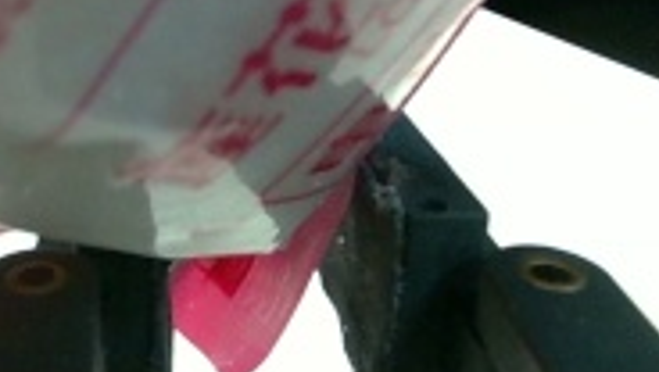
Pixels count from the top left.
distance camera the spot at column 503, row 134
A rough figure will do.
10 inches
Would you say the spot at column 442, row 338 or the spot at column 610, row 209 is farther from the camera?
the spot at column 610, row 209
Can you tell me whether the spot at column 467, row 69 or the spot at column 55, row 295 is closer to the camera?
the spot at column 55, row 295
please estimate depth for the spot at column 546, row 134
A rough figure will do.
11 inches
How far away from the viewer does the spot at column 610, row 212 sit? A rough figure will do.
10 inches
